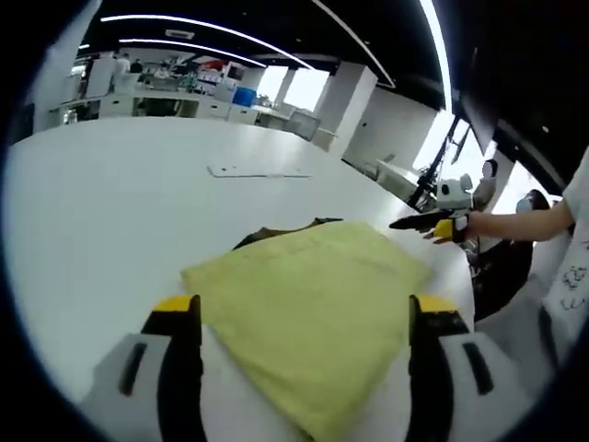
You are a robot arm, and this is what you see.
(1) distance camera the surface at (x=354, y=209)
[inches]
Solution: 18.5 inches
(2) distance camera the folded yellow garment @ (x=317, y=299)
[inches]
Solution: 7.8 inches
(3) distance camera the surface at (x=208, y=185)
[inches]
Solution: 12.2 inches
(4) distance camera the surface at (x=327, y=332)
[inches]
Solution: 6.5 inches
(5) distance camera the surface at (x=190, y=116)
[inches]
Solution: 72.0 inches
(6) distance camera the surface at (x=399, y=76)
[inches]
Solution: 129.2 inches
